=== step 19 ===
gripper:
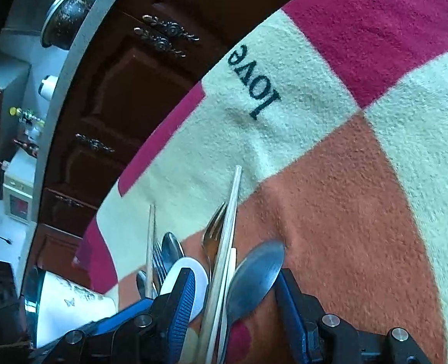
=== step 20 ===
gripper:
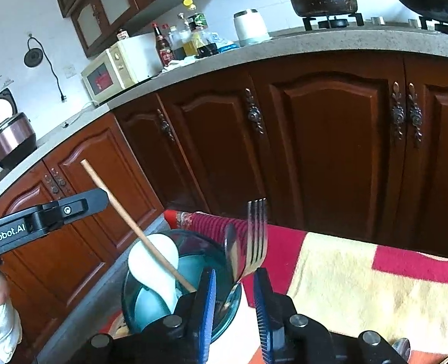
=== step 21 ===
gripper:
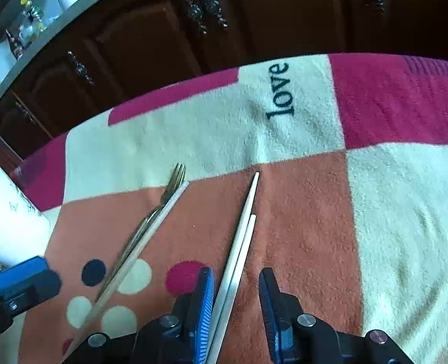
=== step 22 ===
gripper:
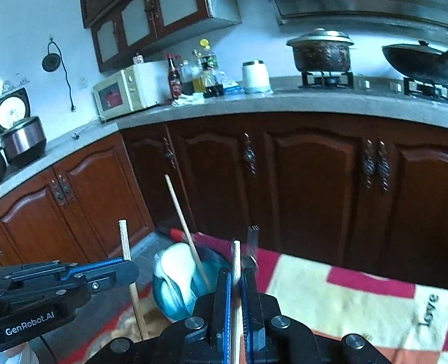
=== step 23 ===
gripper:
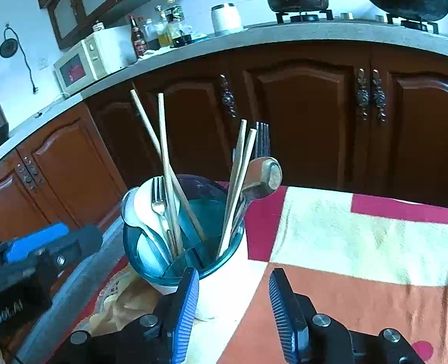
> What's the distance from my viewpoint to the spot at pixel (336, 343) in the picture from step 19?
5.7 cm
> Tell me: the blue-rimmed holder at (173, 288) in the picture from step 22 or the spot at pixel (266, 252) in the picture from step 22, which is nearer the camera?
the blue-rimmed holder at (173, 288) in the picture from step 22
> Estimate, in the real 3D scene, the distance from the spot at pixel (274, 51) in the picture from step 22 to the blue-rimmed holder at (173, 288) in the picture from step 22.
122.5 cm
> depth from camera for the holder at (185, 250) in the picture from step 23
25.2 cm
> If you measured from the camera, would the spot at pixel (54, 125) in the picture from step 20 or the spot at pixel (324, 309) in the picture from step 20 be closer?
the spot at pixel (324, 309) in the picture from step 20
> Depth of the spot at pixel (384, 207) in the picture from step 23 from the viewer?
26.6 cm
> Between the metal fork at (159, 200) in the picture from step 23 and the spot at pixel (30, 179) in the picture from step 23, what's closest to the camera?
the metal fork at (159, 200) in the picture from step 23
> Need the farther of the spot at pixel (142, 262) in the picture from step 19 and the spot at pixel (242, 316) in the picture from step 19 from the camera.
the spot at pixel (142, 262) in the picture from step 19
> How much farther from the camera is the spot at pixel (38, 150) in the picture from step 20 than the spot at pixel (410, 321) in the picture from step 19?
74.9 cm
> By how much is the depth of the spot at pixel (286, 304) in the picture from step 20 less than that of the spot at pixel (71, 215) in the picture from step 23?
92.9 cm
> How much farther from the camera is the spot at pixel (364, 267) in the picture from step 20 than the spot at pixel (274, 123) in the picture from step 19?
8.4 cm
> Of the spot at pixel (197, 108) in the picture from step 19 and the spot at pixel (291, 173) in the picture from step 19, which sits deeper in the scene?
the spot at pixel (197, 108) in the picture from step 19
